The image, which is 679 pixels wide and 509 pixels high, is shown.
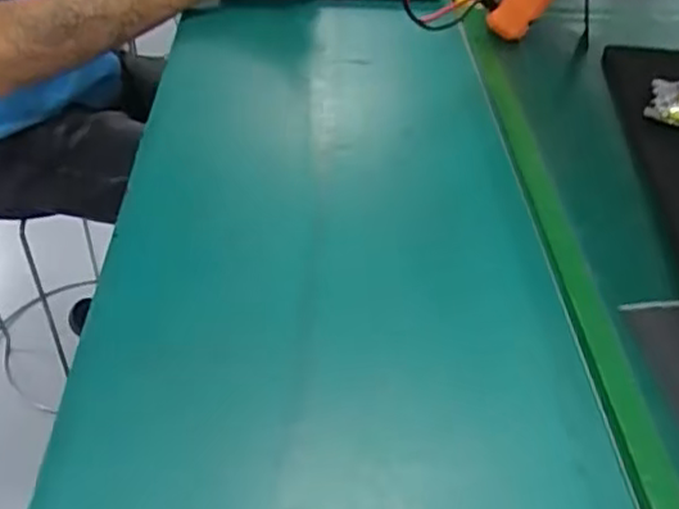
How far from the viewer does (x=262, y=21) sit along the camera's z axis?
72.0 cm

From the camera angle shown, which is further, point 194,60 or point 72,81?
point 72,81

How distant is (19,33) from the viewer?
0.661 m

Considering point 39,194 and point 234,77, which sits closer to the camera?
point 234,77

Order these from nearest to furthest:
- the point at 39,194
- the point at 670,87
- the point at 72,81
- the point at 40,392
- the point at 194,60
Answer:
1. the point at 670,87
2. the point at 194,60
3. the point at 72,81
4. the point at 39,194
5. the point at 40,392

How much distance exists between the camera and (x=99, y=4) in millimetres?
671

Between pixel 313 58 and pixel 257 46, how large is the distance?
0.055 m

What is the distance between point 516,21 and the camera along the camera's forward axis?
66.2cm

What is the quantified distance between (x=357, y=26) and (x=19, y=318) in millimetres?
875

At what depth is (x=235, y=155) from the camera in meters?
0.742

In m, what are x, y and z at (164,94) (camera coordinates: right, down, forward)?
(-0.186, -0.171, 0.793)

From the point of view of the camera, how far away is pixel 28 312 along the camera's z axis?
1283mm

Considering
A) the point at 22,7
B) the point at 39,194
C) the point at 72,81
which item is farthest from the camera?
the point at 39,194

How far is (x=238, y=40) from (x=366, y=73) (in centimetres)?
12.5

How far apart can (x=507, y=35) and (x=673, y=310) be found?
1.127ft

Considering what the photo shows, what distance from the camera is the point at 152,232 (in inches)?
35.28

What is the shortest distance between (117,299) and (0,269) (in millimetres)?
395

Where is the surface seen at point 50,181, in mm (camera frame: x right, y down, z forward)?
(-330, -84, 857)

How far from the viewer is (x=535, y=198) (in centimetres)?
52.1

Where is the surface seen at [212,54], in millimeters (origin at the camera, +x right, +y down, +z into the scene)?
(-122, -193, 712)

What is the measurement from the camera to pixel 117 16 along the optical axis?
2.230 ft

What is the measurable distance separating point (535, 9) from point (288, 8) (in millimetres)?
242
